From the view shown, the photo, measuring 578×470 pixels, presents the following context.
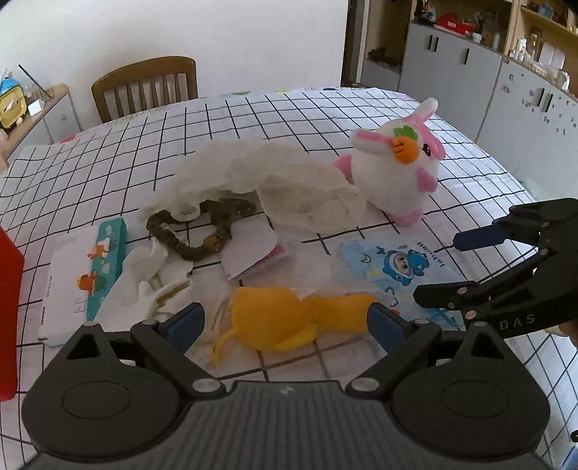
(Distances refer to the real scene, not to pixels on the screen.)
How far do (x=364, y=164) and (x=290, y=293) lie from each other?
14.2 centimetres

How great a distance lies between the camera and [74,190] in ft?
0.931

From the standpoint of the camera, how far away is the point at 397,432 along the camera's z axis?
0.139 ft

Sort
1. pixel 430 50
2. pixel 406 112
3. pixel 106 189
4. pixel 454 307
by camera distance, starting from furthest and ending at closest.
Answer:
pixel 430 50, pixel 406 112, pixel 106 189, pixel 454 307

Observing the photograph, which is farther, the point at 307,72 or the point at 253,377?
the point at 307,72

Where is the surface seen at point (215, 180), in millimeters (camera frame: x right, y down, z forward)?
(-57, -48, 211)

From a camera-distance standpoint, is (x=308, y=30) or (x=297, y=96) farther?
(x=308, y=30)

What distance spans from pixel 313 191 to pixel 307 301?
10.2 cm

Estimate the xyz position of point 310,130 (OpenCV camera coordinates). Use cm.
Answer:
(3.5, -16.2, 37.4)

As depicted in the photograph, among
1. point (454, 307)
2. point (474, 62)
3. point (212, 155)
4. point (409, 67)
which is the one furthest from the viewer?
point (409, 67)

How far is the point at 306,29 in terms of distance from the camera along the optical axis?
94.2 cm

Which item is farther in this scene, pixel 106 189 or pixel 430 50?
pixel 430 50

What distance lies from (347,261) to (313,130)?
236 millimetres

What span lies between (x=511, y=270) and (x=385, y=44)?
3.183 m

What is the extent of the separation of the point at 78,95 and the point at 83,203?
973 mm

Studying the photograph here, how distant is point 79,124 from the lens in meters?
0.846

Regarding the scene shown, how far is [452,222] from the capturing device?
0.843 ft

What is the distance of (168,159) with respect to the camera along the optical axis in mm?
320

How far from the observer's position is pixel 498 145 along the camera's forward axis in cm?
142.6

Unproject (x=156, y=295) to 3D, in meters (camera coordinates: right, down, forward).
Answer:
(-0.080, 0.034, 0.150)

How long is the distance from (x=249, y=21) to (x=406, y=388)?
1244mm

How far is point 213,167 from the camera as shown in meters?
0.207

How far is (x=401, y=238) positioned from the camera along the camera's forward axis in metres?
0.239
